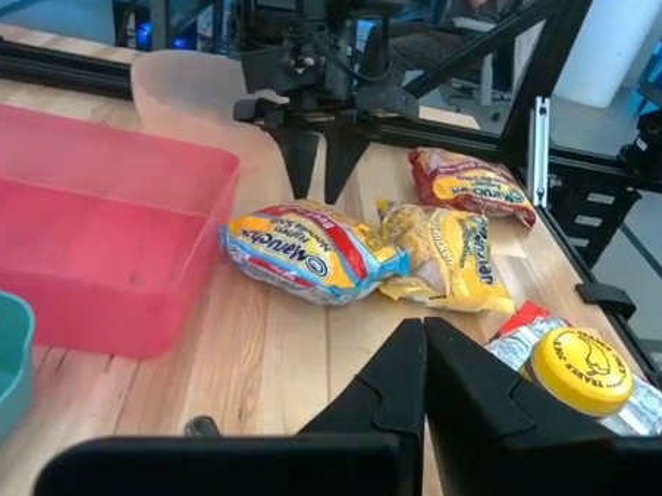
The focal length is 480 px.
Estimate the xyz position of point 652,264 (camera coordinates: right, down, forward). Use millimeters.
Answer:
(1606, 84, 2198)

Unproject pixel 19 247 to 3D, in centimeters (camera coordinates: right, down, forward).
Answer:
(-23.2, 0.0, 38.3)

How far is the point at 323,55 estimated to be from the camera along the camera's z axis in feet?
1.293

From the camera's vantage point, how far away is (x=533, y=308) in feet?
1.277

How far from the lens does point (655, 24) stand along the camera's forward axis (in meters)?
3.606

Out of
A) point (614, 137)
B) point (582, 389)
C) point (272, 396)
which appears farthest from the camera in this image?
point (614, 137)

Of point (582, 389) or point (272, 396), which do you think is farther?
point (272, 396)

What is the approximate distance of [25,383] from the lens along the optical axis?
26.0cm

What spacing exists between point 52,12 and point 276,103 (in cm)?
373.5

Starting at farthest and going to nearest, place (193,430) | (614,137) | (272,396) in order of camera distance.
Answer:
(614,137) → (272,396) → (193,430)

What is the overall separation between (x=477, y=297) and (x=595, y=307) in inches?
5.93

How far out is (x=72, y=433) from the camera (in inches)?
10.74

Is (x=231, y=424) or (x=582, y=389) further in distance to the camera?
(x=231, y=424)

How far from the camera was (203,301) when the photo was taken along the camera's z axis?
36.7 cm

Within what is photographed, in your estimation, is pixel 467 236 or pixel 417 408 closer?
pixel 417 408

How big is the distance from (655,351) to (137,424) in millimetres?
2012

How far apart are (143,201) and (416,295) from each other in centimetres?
26.2

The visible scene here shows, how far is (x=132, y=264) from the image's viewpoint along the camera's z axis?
0.388m

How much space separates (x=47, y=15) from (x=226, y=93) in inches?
139.02

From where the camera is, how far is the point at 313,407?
0.307 meters

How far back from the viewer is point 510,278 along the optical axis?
45.9cm

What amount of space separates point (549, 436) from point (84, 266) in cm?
38.6

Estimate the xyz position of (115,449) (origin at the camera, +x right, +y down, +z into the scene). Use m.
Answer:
(-0.016, 0.015, 0.036)
